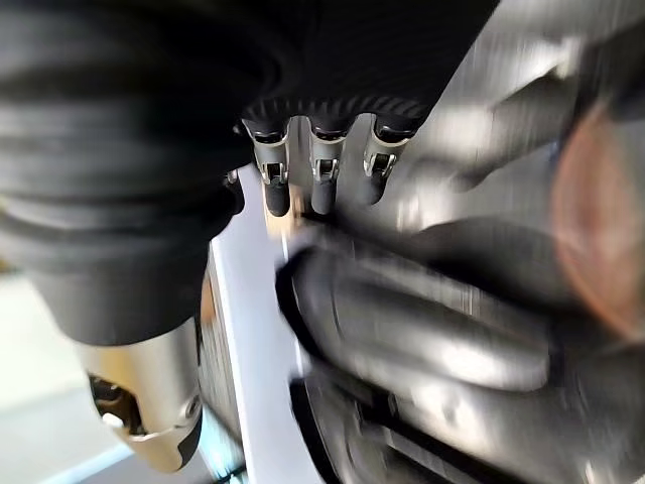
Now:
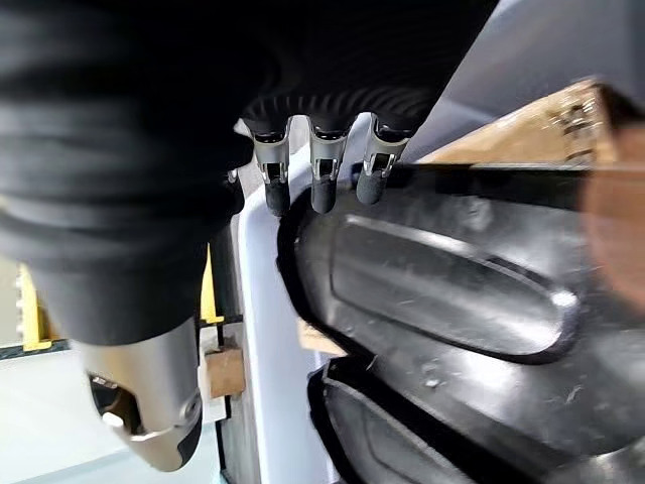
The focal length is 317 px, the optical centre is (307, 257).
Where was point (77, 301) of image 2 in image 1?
on the gripper
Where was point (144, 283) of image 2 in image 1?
on the gripper
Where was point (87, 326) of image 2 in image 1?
on the gripper
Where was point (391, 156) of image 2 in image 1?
on the gripper
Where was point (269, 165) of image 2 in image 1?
on the gripper
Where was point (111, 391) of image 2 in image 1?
on the gripper
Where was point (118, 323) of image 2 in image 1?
on the gripper
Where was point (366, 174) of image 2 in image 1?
on the gripper
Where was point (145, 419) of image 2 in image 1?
on the gripper
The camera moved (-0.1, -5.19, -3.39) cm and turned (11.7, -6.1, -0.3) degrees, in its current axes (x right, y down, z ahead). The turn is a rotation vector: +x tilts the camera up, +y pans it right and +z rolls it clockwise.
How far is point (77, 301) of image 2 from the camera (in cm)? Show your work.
Same point in image 1: it moves with the camera, so can't triangulate
Depth ≈ 6.2 cm
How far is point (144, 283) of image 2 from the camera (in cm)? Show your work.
Same point in image 1: it moves with the camera, so can't triangulate
Depth ≈ 6.4 cm
